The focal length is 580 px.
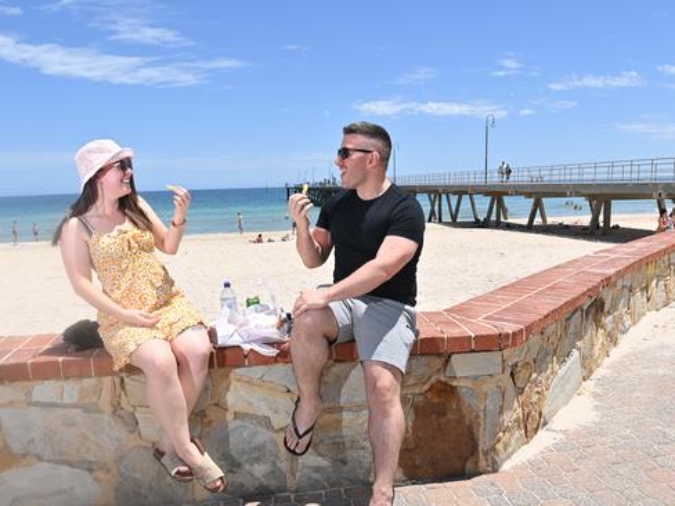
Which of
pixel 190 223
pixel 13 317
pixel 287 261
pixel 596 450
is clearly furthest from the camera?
pixel 190 223

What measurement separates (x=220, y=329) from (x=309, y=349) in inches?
14.7

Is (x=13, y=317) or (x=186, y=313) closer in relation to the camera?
(x=186, y=313)

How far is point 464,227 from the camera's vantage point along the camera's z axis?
3369 centimetres

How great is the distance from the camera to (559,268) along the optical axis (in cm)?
408

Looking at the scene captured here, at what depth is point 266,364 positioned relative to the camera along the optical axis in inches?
90.7

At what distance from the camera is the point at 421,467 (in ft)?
8.00

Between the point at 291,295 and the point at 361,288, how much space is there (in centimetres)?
915

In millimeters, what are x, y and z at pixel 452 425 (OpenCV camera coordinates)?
(492, 734, 2455)

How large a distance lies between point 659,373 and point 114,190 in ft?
10.9

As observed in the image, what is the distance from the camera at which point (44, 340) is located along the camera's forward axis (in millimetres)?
2455

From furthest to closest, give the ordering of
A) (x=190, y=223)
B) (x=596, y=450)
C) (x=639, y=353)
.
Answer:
(x=190, y=223), (x=639, y=353), (x=596, y=450)

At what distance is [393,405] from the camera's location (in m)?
2.15

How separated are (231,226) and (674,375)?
147ft

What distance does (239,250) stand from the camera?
72.8 ft

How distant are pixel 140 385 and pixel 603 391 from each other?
254cm

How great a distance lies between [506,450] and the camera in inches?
100

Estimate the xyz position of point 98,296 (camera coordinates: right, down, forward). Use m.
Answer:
(-0.90, 0.16, 2.18)

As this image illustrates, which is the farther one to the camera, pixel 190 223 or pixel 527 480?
pixel 190 223

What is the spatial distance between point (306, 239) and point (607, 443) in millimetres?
1669

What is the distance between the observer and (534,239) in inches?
872

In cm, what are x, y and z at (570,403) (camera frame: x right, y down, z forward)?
(127, 82, 314)

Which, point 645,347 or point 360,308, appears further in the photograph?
point 645,347
